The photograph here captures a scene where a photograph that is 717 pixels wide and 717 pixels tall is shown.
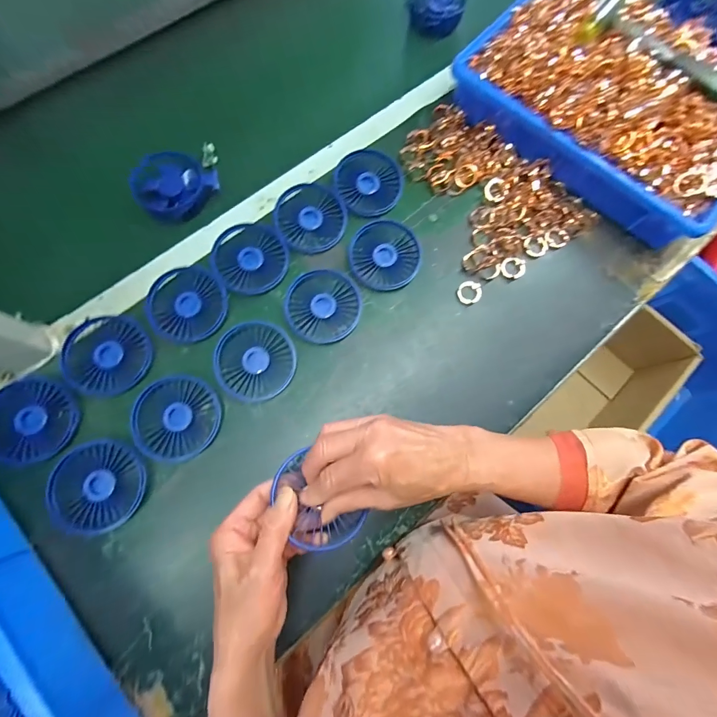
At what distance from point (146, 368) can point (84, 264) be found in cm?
30.9

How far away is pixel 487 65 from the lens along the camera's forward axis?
1.411 feet

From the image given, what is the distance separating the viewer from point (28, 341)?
365 mm

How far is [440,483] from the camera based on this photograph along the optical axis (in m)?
0.269

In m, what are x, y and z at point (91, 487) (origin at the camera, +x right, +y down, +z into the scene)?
(-0.270, 0.130, 0.352)

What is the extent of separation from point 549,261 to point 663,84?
21.6 cm

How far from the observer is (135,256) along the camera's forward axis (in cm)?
60.5

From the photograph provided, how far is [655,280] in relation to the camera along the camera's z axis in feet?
1.409

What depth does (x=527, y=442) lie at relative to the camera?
29.6 cm

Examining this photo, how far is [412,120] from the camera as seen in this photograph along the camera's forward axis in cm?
47.3

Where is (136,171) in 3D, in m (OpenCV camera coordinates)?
(-0.285, -0.241, 0.445)

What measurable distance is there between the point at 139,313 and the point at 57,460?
0.559 ft

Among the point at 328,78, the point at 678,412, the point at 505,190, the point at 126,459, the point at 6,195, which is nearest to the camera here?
the point at 126,459

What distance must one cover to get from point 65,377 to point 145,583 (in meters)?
0.227

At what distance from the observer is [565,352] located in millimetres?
412

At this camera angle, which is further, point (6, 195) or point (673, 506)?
point (6, 195)

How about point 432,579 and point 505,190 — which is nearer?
point 432,579

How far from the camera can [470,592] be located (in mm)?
215

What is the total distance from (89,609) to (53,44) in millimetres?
832

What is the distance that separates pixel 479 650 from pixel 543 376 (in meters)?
0.295

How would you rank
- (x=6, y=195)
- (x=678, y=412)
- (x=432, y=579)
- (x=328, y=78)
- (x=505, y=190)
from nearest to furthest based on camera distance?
(x=432, y=579)
(x=505, y=190)
(x=6, y=195)
(x=678, y=412)
(x=328, y=78)

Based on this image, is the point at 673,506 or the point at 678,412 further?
the point at 678,412

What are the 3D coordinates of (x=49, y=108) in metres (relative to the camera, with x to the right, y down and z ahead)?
(-0.477, -0.386, 0.535)
